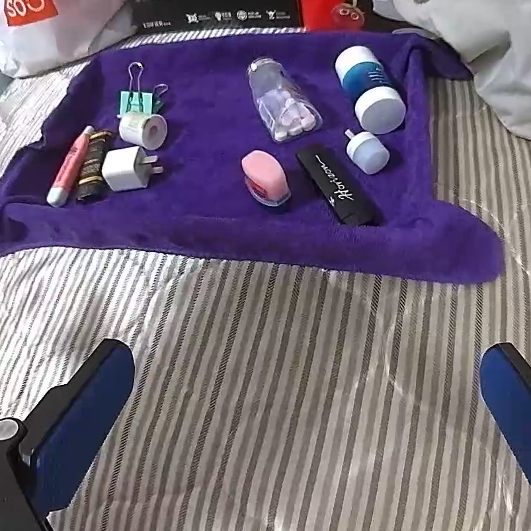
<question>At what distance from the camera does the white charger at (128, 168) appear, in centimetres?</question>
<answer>Somewhere near 28 centimetres.</answer>
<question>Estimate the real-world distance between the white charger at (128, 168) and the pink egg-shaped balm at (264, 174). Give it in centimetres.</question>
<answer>Around 11 centimetres.</answer>
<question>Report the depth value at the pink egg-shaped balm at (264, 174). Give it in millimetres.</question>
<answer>It's 249 millimetres away.</answer>
